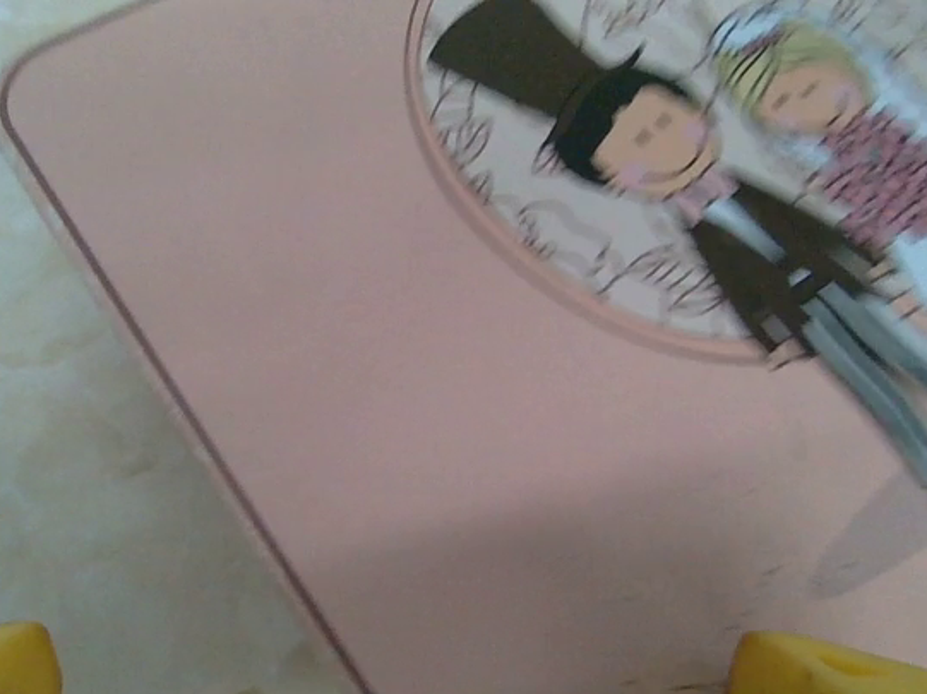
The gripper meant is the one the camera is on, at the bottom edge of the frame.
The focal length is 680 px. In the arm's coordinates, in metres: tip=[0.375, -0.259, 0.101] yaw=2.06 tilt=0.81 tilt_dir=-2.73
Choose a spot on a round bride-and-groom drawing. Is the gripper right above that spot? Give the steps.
Round bride-and-groom drawing: at (770, 275)
Going straight down, the gripper lands at: (393, 663)
Gap right in the picture ~ 0.063 m
Gap up in the picture ~ 0.061 m
Picture right, in the arm's axes = (cos(yaw), sin(yaw)) = (cos(2.06), sin(2.06)) = (-0.470, 0.883)
Picture up, in the arm's axes = (-sin(yaw), cos(yaw)) = (-0.883, -0.470)
Move = gap right * picture right + gap up * picture up = 0.063 * (-0.470, 0.883) + 0.061 * (-0.883, -0.470) = (-0.083, 0.027) m
New position = tip + move = (0.375, -0.259) + (-0.083, 0.027) = (0.292, -0.232) m
Length of the move = sqrt((-0.083)**2 + 0.027**2) = 0.087 m
Lined up (within 0.02 m)? 0.087 >= 0.02, so no
